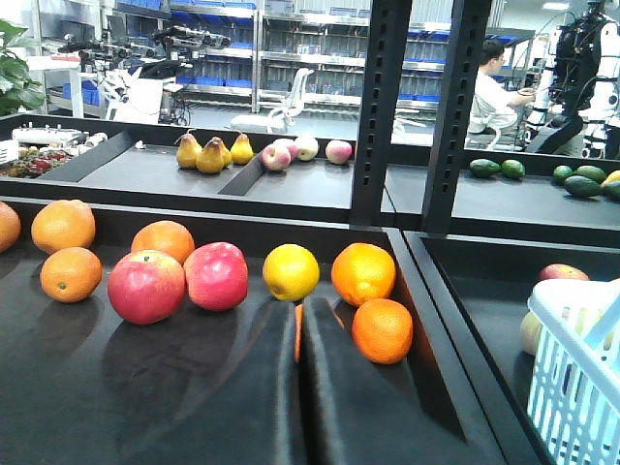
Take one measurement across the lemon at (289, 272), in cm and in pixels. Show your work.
Actual size ≈ 8.2 cm
Opposite edges: (263, 272), (319, 272)
Size in the image = 319 - 263 = 56 px
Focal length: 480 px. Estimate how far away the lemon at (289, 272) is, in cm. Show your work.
Depth = focal length × actual size / size in the image = 480 × 8.2 / 56 = 70.3 cm
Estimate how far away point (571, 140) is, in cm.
258.8
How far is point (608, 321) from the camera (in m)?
0.363
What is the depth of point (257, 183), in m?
1.313
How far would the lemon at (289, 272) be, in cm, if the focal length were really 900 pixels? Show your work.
Depth = focal length × actual size / size in the image = 900 × 8.2 / 56 = 131.8 cm
